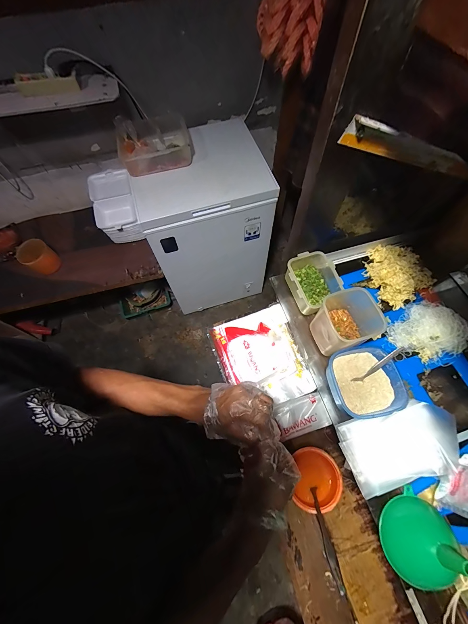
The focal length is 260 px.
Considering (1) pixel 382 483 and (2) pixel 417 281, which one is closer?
(1) pixel 382 483

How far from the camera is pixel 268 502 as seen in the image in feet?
1.082

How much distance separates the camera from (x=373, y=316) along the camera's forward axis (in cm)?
50.8

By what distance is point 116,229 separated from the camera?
1139mm

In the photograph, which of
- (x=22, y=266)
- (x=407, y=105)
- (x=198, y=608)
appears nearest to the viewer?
(x=198, y=608)

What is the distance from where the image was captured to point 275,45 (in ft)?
2.875

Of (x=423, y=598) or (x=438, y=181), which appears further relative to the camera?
(x=438, y=181)

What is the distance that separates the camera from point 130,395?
0.438m

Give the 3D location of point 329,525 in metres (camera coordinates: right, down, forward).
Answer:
(0.193, 0.433, 0.519)

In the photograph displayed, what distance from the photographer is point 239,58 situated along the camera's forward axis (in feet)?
3.196

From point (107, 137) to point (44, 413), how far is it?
1.234 metres

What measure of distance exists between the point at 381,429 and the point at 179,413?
35.5 cm

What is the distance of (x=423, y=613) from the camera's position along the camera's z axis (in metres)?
0.363

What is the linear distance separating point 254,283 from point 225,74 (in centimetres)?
95.3

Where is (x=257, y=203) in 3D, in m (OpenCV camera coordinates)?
(0.093, -0.431, 1.012)

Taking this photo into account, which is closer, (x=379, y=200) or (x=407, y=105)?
(x=407, y=105)

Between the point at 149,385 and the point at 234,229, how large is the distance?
830 millimetres

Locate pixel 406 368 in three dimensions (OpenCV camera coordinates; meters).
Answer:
(0.347, 0.113, 0.514)

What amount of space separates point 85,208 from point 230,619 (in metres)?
2.045

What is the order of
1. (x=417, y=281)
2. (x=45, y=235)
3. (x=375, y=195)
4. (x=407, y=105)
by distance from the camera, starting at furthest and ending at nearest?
(x=45, y=235) > (x=375, y=195) > (x=407, y=105) > (x=417, y=281)

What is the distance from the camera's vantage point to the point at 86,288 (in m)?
1.210

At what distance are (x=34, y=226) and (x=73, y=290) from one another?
18.11 inches

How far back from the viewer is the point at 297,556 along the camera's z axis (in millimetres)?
500
